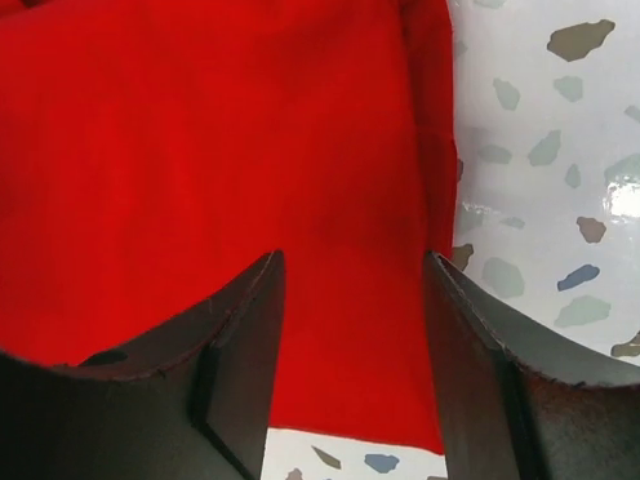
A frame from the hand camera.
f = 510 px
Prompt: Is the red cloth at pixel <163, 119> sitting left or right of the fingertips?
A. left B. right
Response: A. left

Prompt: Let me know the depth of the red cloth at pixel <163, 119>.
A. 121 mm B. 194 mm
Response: B. 194 mm

